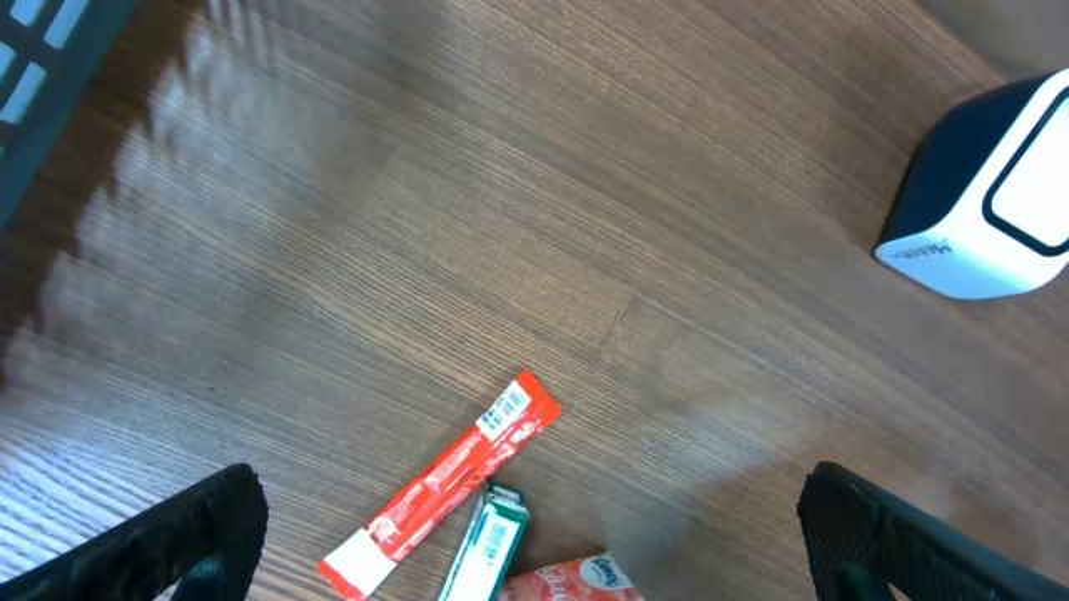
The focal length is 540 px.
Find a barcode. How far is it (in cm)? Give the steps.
Pixel: (513, 399)
Opposite edges: (484, 433), (522, 391)
Size in the image = √((522 − 484)² + (433 − 391)²) = 57 px
True size ≈ 3.2 cm
Distance from the camera = focal length × true size / size in the image = 540 × 3.2 / 57 = 30.3 cm
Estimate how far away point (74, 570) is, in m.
0.060
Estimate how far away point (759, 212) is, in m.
0.351
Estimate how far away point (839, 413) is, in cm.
36.6
